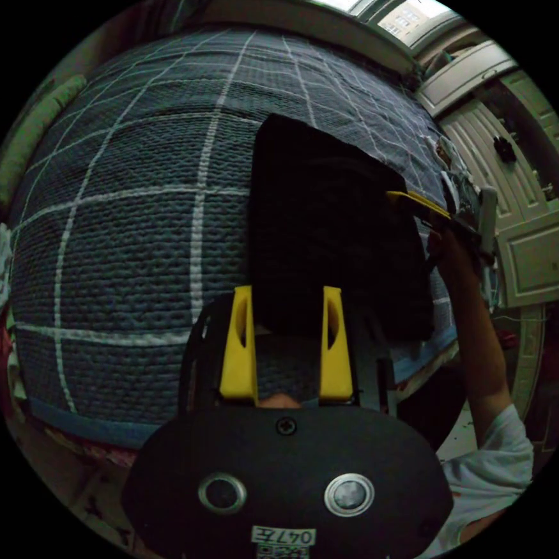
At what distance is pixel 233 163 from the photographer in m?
0.338

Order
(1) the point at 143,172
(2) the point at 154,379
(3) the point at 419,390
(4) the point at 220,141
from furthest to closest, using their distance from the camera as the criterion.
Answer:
(3) the point at 419,390 > (4) the point at 220,141 > (1) the point at 143,172 > (2) the point at 154,379

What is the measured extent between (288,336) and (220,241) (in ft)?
0.673

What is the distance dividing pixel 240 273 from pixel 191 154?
0.282m

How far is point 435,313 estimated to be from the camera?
0.493 m

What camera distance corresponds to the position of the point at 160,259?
0.256 m

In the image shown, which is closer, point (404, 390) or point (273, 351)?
point (273, 351)

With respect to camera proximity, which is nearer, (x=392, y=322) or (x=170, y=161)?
(x=170, y=161)

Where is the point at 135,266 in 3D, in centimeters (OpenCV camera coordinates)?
(-23.5, -2.4, 24.0)

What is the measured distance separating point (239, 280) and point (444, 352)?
2.754 ft

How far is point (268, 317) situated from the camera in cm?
29.3

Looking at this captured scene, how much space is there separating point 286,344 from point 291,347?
11 millimetres

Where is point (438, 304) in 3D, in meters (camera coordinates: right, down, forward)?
(0.596, 0.086, 0.512)

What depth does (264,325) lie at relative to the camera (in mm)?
295

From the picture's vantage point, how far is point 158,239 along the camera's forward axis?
10.24 inches

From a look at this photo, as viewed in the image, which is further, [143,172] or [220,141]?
[220,141]

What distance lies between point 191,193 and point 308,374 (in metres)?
0.398

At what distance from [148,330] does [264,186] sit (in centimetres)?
32.5

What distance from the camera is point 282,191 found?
13.04 inches

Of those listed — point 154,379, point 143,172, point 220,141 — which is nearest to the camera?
point 154,379

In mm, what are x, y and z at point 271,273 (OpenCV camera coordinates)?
(-14, -11, 302)

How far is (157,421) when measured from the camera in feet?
0.647

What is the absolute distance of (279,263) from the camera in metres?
0.305
